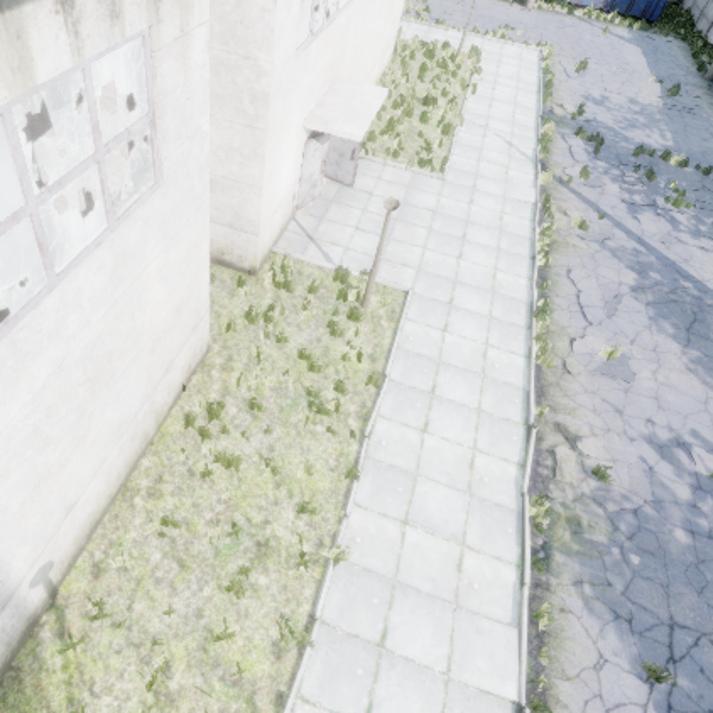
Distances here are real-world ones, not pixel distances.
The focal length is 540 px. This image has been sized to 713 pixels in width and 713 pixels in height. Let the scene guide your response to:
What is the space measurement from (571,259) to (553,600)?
9873 mm

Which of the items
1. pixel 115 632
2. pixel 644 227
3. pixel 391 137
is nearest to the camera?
pixel 115 632

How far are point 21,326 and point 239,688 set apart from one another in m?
5.88

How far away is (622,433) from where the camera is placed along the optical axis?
40.4ft

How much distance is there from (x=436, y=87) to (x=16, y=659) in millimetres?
23071

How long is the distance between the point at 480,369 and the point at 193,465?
6652 mm

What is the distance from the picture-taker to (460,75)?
963 inches

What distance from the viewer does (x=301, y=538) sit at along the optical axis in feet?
30.6

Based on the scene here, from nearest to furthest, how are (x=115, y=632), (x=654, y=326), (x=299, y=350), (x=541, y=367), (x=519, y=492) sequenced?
(x=115, y=632) → (x=519, y=492) → (x=299, y=350) → (x=541, y=367) → (x=654, y=326)

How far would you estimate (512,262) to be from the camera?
15591 mm

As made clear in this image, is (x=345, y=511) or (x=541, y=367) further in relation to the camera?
(x=541, y=367)

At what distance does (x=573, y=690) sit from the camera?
8.91 metres

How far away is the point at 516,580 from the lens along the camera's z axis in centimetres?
977

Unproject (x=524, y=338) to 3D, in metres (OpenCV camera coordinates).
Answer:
(3.98, -0.51, 13.64)

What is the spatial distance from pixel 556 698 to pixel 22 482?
801cm

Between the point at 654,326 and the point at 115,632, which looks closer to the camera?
the point at 115,632

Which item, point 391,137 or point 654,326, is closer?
point 654,326

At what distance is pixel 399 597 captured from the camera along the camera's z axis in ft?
30.1

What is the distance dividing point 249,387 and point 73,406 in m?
4.55

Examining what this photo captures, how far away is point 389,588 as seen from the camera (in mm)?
9213

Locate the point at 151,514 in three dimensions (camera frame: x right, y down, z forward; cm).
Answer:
(-325, 244, 847)

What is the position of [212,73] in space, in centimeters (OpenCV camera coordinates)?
(-279, -547, 968)

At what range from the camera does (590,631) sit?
9518 millimetres
